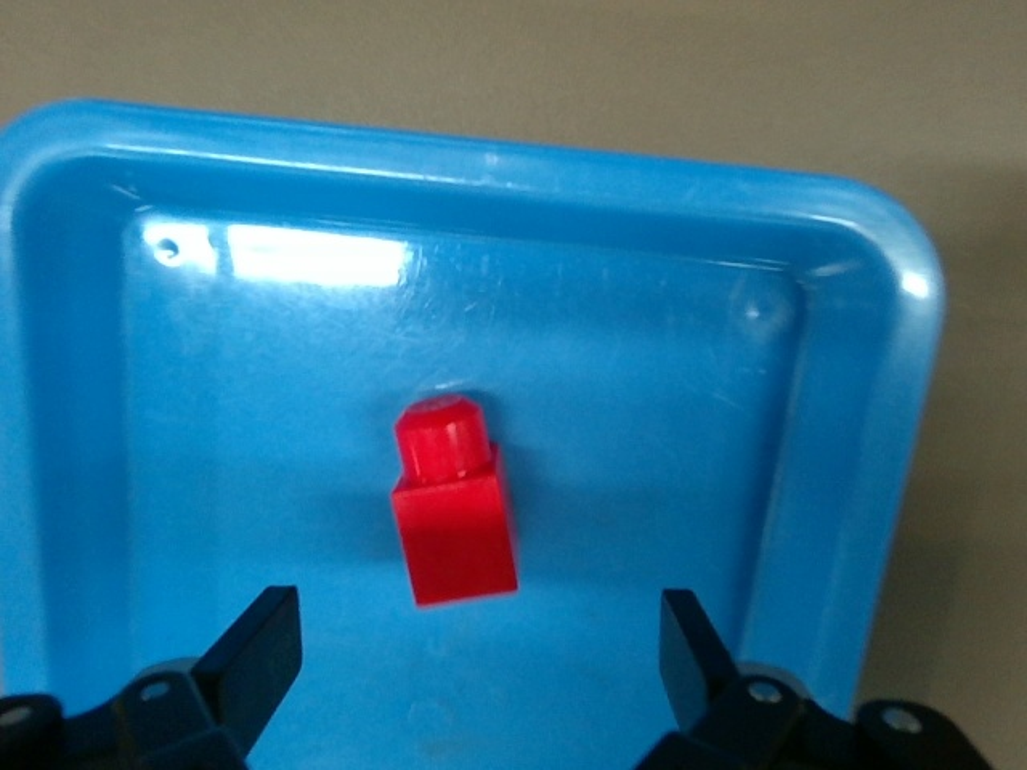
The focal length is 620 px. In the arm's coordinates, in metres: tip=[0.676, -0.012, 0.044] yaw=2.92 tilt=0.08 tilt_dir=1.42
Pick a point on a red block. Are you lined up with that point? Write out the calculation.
Red block: pixel (451, 506)
Where the gripper would land: (483, 588)
Offset right in the picture ≈ -0.008 m
Offset up in the picture ≈ 0.026 m
Picture right, in the arm's axes = (cos(yaw), sin(yaw)) = (cos(2.92), sin(2.92)) = (-0.976, 0.220)
Picture up, in the arm's axes = (-sin(yaw), cos(yaw)) = (-0.220, -0.976)
Move = offset right × picture right + offset up × picture up = -0.008 × (-0.976, 0.220) + 0.026 × (-0.220, -0.976) = (0.002, -0.027) m
Goal = tip + move = (0.676, -0.012) + (0.002, -0.027) = (0.678, -0.039) m
Length of the move = √(0.002² + (-0.027)²) = 0.027 m
Lined up (within 0.02 m)? 0.027 ≥ 0.02, so no
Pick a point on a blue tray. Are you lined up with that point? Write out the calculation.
Blue tray: pixel (694, 344)
Where the gripper would land: (483, 588)
Offset right in the picture ≈ 0.068 m
Offset up in the picture ≈ 0.069 m
Picture right, in the arm's axes = (cos(yaw), sin(yaw)) = (cos(2.92), sin(2.92)) = (-0.976, 0.220)
Picture up, in the arm's axes = (-sin(yaw), cos(yaw)) = (-0.220, -0.976)
Move = offset right × picture right + offset up × picture up = 0.068 × (-0.976, 0.220) + 0.069 × (-0.220, -0.976) = (-0.082, -0.052) m
Goal = tip + move = (0.676, -0.012) + (-0.082, -0.052) = (0.594, -0.064) m
Length of the move = √((-0.082)² + (-0.052)²) = 0.097 m
Lined up (within 0.02 m)? 0.097 ≥ 0.02, so no
